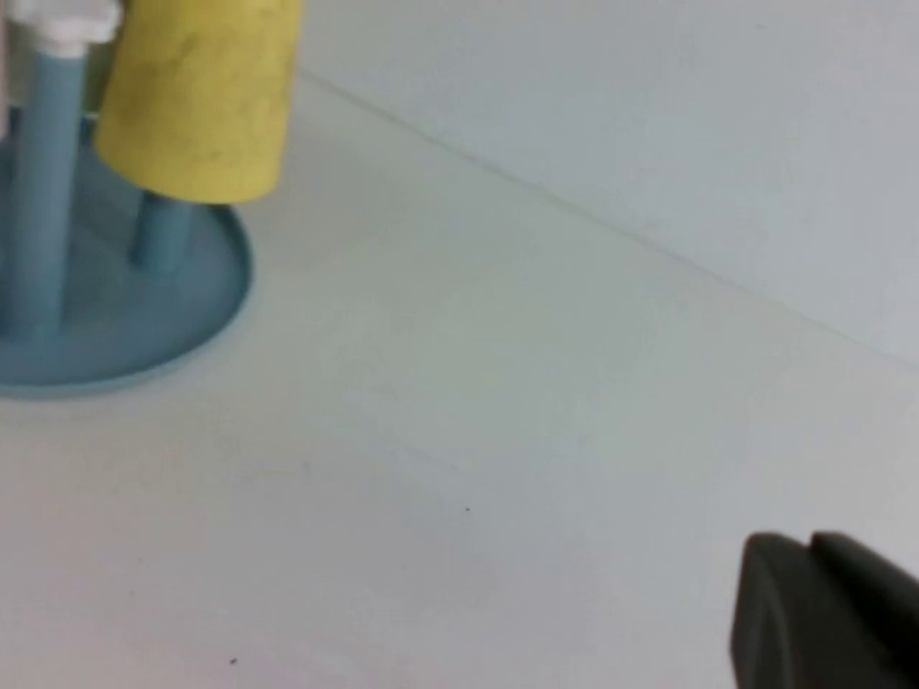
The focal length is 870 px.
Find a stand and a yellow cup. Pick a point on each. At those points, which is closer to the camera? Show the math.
Stand: pixel (174, 307), depth ≈ 39.7 cm
Yellow cup: pixel (203, 94), depth ≈ 34.9 cm
Depths: 34.9 < 39.7
Closer to the camera: yellow cup
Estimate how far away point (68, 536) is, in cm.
30.6
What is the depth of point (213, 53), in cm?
34.1
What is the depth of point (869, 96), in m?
0.544
